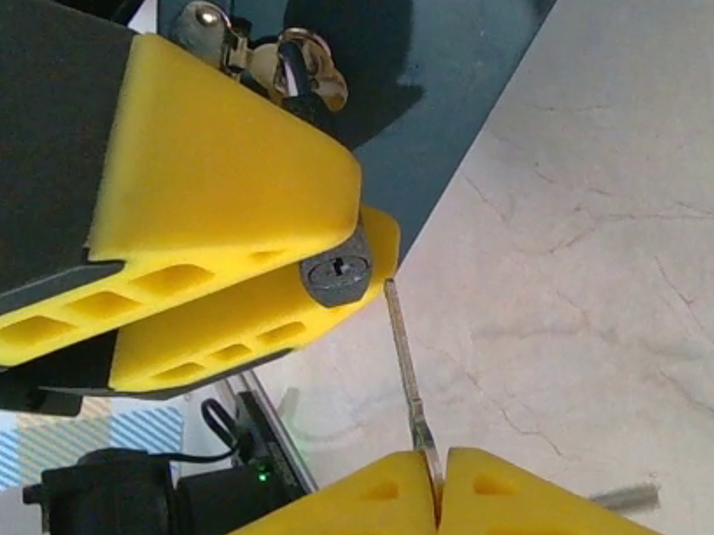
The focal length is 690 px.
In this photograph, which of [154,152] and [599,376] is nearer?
[154,152]

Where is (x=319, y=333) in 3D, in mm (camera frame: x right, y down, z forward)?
(-8, 14, 148)

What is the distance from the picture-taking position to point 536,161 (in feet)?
0.755

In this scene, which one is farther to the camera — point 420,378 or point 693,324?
point 420,378

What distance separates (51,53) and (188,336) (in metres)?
0.059

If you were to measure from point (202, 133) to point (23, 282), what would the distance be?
1.20 inches

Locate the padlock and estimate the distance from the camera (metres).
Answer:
[336,273], 0.128 metres

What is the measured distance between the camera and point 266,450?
1.628ft

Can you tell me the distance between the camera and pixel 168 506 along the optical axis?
43.6 centimetres

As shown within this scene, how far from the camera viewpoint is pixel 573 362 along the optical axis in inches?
8.59

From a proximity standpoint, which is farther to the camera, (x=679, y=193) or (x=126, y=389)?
(x=679, y=193)

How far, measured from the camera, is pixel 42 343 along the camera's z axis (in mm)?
109

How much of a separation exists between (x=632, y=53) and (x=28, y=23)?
0.155 meters

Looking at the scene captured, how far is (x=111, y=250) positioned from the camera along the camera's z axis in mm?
93

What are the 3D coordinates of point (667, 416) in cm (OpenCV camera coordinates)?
(8.6, 4.2, 18.5)

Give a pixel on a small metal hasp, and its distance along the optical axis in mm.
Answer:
(294,63), 128 mm

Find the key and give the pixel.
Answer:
(406, 369)

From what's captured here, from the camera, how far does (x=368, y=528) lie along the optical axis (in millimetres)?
72

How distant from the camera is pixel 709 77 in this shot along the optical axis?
0.166m

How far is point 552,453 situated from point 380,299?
13.4 centimetres
